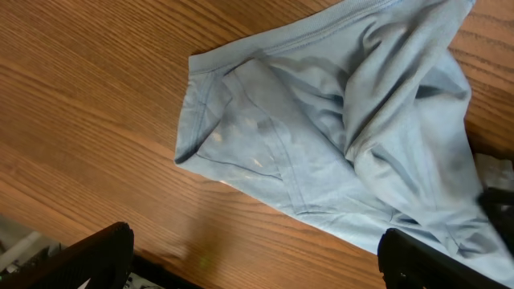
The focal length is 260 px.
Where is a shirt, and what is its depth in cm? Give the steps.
Pixel: (322, 144)
Endpoints: (176, 144), (468, 144)
Size in pixels = 468 − 176 = 292 px
Actual size ≈ 29.4 cm
Depth = focal length × actual size / size in pixels = 260 × 29.4 / 292 = 26.2 cm
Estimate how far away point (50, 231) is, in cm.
40.3
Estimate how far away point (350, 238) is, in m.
0.32
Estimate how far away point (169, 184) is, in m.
0.33
